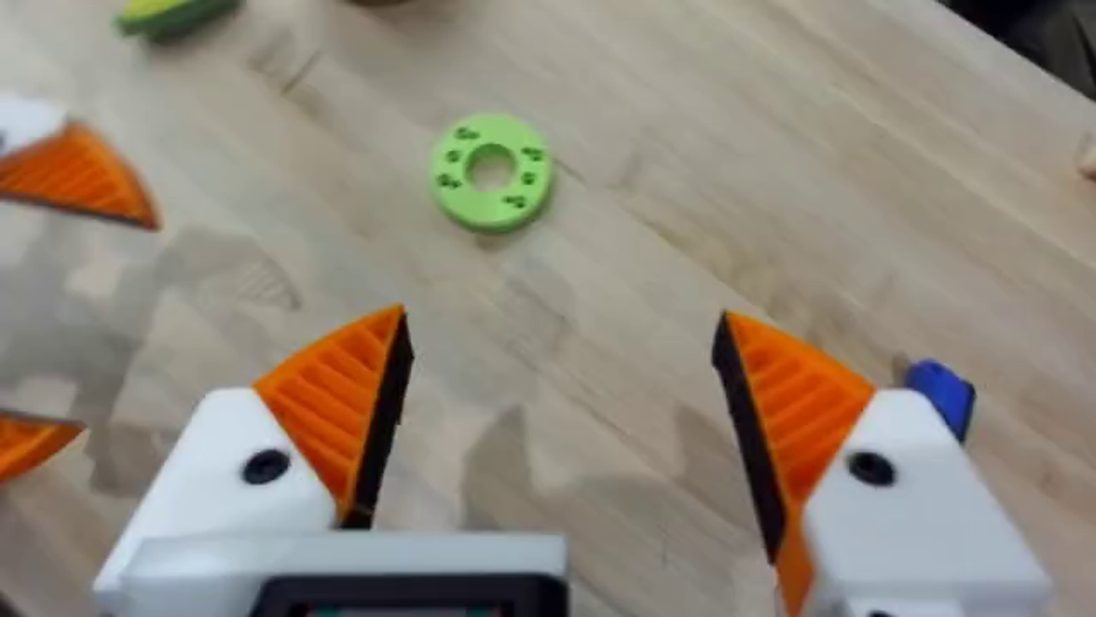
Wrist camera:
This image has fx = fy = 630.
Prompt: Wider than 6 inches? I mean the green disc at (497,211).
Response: No

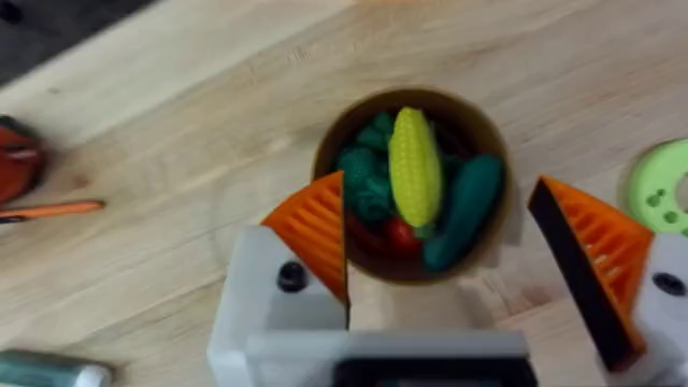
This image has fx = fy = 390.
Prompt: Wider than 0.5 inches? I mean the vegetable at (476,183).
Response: Yes

